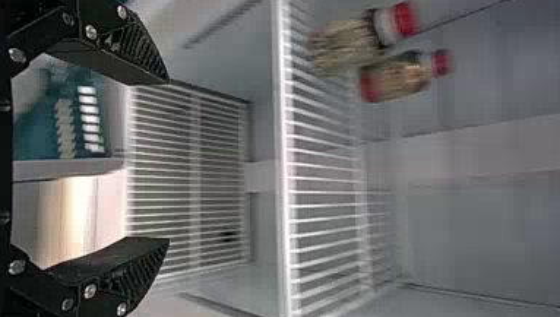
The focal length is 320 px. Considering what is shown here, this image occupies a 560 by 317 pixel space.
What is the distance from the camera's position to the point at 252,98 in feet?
3.114

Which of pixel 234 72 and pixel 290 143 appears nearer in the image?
pixel 290 143

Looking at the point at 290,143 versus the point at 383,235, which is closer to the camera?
the point at 290,143

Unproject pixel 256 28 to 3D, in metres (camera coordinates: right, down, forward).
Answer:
(-0.042, -0.233, 0.566)

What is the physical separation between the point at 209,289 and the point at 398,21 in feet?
1.844

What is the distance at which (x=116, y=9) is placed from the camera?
129 mm

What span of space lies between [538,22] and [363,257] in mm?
460

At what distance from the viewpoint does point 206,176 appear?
845 millimetres

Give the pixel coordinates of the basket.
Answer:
(56,132)

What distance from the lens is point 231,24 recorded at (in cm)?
55.1

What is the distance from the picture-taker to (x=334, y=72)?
1.394 feet

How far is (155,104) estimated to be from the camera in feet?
2.507

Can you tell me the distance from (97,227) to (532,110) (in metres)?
0.813

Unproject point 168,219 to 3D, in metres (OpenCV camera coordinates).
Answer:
(-0.265, 0.147, 0.755)

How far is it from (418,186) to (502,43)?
279 millimetres

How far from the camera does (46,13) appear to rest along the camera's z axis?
10.2 cm

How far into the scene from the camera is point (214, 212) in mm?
848

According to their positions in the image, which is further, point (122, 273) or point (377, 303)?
point (377, 303)
